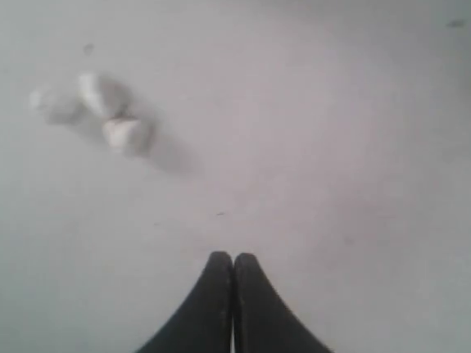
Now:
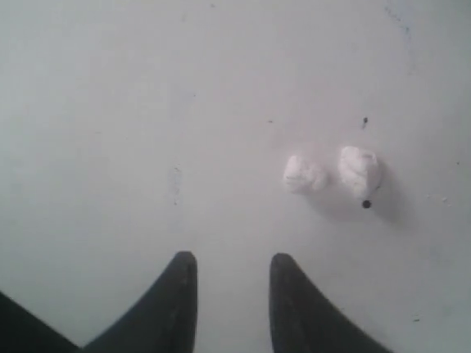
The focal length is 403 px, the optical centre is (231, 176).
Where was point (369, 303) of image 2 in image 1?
[160, 213]
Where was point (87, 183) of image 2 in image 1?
out of view
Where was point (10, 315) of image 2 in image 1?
out of view
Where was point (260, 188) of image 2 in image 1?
[22, 135]
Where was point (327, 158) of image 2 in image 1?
[69, 89]
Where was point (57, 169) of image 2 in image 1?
out of view
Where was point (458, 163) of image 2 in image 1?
[176, 64]
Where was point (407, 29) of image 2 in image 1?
out of view
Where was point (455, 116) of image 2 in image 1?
[156, 25]
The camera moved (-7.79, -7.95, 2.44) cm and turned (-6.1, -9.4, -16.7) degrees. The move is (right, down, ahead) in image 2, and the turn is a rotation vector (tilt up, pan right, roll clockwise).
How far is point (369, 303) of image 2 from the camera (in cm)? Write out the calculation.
Match in image 1: (160, 213)
Lens distortion: small
Corrected for the turn = (160, 213) rotated by (6.1, 9.4, 16.7) degrees = (225, 158)
Disparity in y = 158 - 303 = -145 px
Pixels from centre = 158 - 176 = -18 px
Depth = (focal length × move down - pixels from centre × move ahead) / disparity = (403 × (-7.95) - (-18) × 2.44) / (-145) = (-3203.85 - (-43.92)) / (-145) = -3159.93 / (-145) = 21.8 cm
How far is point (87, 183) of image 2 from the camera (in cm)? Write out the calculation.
Match in image 1: out of view, so can't triangulate
Estimated depth ≈ 22.2 cm
